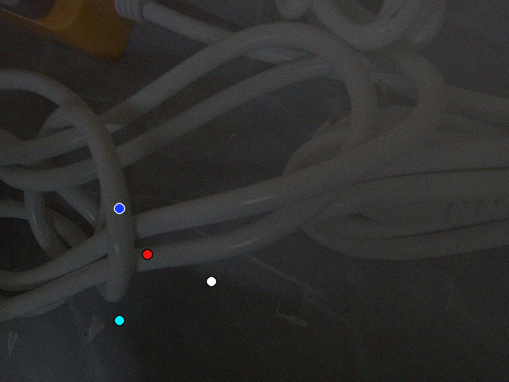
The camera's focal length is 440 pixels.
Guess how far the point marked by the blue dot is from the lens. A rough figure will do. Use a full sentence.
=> The point marked by the blue dot sits about 13 cm away.
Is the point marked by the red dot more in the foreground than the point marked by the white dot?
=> Yes.
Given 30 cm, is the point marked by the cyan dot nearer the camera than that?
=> Yes.
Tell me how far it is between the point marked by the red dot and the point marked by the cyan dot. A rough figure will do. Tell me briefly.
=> Around 6 cm, point to point.
